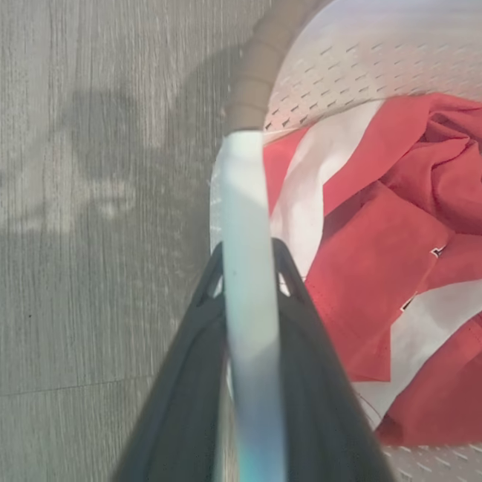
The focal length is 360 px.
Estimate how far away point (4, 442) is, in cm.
20.0
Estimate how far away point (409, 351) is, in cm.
20.5
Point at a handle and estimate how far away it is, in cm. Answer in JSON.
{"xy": [249, 207], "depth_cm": 8.0}
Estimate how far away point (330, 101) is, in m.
0.192
